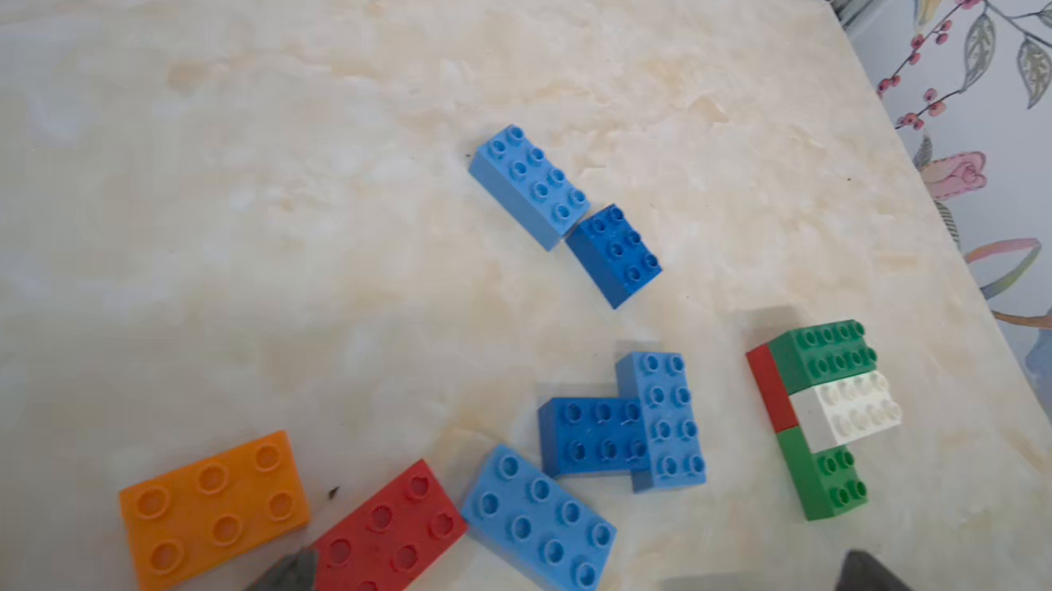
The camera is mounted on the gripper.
With only leftward moves allowed in the camera's view, which of the red brick @ [384, 562] or the orange brick @ [214, 511] should be moved to close the gap between them? the red brick
For someone opposite the camera, to bring the red brick @ [384, 562] closer to the orange brick @ [214, 511], should I say move it to your right or left? right
